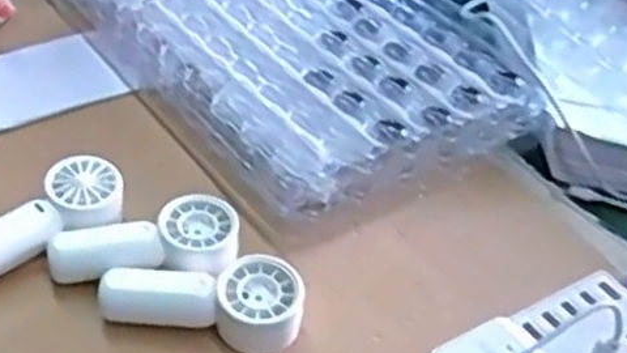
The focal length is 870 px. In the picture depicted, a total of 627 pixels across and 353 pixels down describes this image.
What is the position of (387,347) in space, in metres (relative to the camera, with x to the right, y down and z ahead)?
(0.040, 0.096, 0.498)

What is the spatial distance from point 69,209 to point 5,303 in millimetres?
67

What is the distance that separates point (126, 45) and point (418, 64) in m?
0.21

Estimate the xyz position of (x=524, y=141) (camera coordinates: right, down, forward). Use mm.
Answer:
(143, -23, 637)

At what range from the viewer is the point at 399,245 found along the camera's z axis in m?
0.56

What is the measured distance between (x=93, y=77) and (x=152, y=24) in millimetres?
59

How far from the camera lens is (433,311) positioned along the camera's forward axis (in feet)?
1.71

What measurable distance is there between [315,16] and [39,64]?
209 mm

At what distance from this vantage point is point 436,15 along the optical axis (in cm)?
68.7

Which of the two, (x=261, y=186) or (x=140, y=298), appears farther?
(x=261, y=186)

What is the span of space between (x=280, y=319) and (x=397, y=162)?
0.470ft

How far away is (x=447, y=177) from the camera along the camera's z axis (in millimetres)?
599

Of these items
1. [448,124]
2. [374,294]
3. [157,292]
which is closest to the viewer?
[157,292]

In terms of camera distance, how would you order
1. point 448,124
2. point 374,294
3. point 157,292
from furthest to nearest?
point 448,124 → point 374,294 → point 157,292

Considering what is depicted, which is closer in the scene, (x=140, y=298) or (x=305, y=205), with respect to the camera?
(x=140, y=298)

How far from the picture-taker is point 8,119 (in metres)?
0.59

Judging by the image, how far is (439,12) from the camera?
693 mm

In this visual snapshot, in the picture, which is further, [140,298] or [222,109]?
[222,109]

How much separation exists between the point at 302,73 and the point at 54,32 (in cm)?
21.7

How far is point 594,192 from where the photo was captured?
633mm

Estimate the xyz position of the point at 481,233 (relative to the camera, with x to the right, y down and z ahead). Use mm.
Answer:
(103, 37, 572)

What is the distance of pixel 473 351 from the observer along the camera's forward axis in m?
0.46

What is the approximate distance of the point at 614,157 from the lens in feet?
2.03
